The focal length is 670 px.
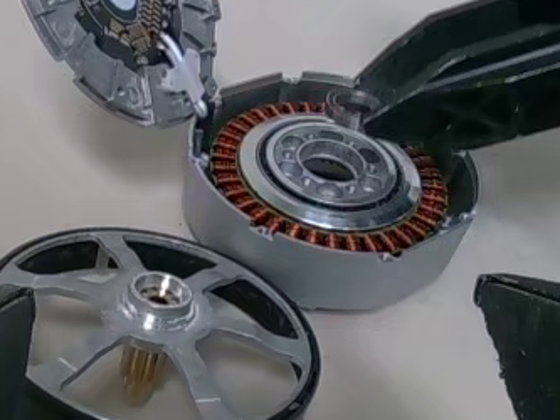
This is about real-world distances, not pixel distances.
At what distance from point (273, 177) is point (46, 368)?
9.5 centimetres

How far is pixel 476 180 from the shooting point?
0.207 m

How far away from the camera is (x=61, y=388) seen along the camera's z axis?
0.120 meters

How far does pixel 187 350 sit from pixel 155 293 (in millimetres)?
18

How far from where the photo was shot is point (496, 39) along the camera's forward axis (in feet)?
0.587

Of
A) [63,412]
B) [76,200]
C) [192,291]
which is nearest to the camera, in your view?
[63,412]

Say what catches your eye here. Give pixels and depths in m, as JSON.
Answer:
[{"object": "spoked rotor", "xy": [152, 355], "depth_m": 0.148}]

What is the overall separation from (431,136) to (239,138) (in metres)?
0.057

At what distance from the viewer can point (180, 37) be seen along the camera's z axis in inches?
8.17

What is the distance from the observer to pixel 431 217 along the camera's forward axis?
0.650ft

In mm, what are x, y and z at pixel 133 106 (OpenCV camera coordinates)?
(-41, -29, 181)

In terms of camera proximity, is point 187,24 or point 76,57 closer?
point 76,57

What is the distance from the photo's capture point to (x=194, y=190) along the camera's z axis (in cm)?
19.2

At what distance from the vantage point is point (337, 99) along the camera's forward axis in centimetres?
22.2

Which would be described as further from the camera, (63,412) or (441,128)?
(441,128)

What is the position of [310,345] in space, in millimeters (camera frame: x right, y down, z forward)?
(7, 32, 158)

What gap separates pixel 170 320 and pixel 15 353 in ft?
0.180

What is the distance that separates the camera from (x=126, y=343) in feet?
0.450
